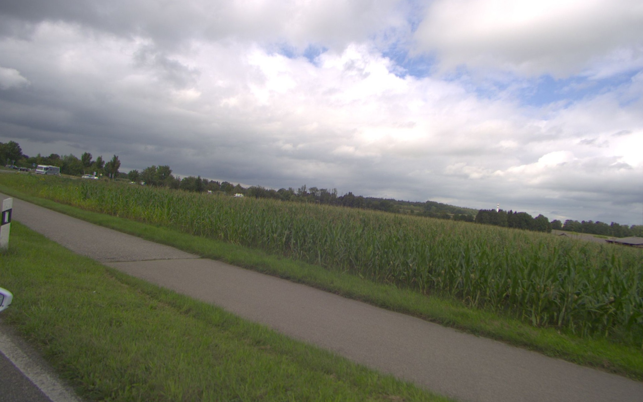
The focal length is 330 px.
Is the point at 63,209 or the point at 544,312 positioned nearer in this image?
the point at 544,312

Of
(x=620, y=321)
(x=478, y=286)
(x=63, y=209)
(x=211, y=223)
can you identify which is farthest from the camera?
(x=63, y=209)

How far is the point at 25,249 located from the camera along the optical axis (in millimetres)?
6574

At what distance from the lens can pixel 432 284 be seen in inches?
379

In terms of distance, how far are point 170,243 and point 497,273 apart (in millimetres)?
9839

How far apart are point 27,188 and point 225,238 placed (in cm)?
2189

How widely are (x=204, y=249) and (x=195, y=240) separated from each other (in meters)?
0.99

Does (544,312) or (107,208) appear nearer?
(544,312)

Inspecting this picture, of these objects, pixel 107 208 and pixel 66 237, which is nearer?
pixel 66 237

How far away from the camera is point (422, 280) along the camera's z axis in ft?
28.8

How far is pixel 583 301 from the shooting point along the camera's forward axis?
24.1 feet

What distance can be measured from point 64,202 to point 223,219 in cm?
1256

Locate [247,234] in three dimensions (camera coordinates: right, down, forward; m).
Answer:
(-2.66, 0.84, 11.74)

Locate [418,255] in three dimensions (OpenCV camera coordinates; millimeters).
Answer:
(3002, 1364, 10422)

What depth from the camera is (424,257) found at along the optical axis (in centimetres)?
912

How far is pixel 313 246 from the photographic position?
463 inches

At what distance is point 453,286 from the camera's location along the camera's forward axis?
7.98 meters

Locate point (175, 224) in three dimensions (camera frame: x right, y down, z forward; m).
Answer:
(-6.69, 0.62, 15.00)

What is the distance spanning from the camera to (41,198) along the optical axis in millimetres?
20420

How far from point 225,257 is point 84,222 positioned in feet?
28.5

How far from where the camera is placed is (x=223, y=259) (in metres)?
9.56

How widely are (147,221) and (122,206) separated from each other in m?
2.50

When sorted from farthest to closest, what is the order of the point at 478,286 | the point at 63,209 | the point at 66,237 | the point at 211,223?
the point at 63,209
the point at 211,223
the point at 66,237
the point at 478,286
